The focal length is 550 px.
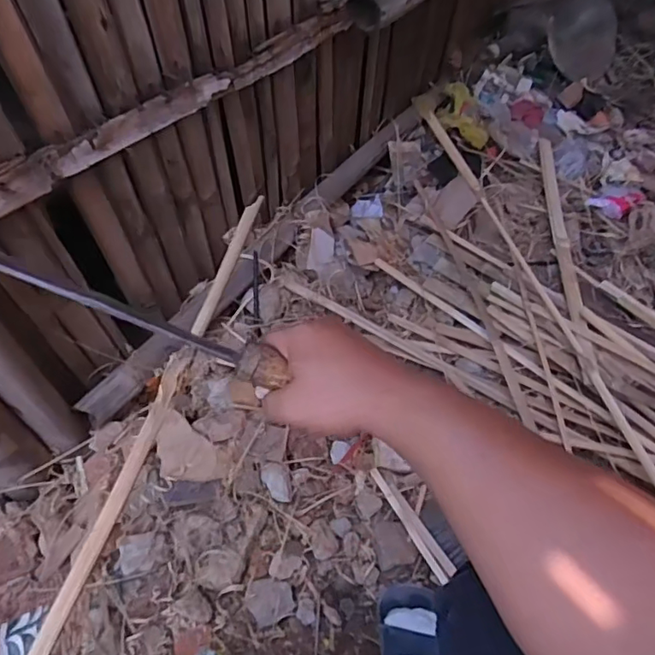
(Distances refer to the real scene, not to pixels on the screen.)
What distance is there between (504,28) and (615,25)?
23.7cm

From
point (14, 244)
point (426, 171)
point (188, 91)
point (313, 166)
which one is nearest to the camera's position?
point (14, 244)

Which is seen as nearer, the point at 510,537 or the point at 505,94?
the point at 510,537

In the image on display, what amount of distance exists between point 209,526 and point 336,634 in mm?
202

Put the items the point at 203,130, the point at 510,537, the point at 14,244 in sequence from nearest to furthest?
the point at 510,537
the point at 14,244
the point at 203,130

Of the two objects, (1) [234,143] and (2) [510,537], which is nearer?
(2) [510,537]

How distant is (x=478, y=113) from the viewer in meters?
1.115

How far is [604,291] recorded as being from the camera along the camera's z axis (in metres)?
0.866

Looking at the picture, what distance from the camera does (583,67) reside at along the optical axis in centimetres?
118.8

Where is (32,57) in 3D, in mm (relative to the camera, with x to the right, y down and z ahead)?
(-261, -239, 490)

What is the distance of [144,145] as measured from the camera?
2.056 ft

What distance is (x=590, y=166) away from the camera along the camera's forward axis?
105.2cm

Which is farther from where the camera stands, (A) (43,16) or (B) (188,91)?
(B) (188,91)

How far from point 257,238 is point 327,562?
0.478 meters

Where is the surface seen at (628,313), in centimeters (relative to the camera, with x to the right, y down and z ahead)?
(46.3, -2.2, 85.0)

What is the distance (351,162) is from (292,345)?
2.303ft

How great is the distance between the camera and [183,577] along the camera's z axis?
0.665m

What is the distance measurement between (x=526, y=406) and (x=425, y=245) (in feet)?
1.083

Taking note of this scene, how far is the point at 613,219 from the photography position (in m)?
0.964

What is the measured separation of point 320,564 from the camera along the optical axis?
706 millimetres

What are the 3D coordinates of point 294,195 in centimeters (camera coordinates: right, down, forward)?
(-5.4, -21.9, 91.7)

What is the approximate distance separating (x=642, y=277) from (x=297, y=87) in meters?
0.653

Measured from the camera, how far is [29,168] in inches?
20.62
